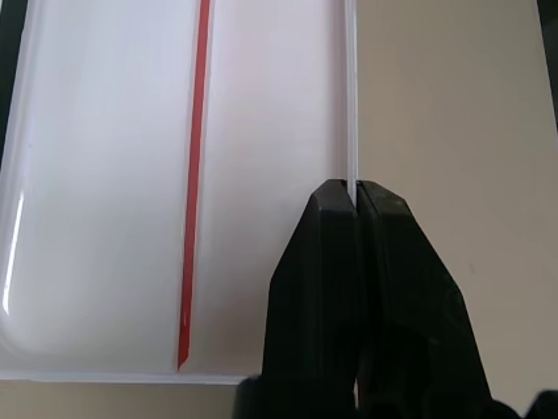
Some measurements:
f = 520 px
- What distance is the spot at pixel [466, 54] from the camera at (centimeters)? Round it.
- Close to 16 centimeters.
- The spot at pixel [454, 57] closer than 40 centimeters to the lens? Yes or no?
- Yes
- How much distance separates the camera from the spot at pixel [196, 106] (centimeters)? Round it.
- About 15 centimeters from the camera.
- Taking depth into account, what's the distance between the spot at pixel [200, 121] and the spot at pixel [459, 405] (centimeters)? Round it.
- They're about 11 centimeters apart.
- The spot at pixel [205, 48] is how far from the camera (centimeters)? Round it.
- I'd estimate 16 centimeters.
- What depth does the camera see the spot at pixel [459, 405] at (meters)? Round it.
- Approximately 0.07 meters.
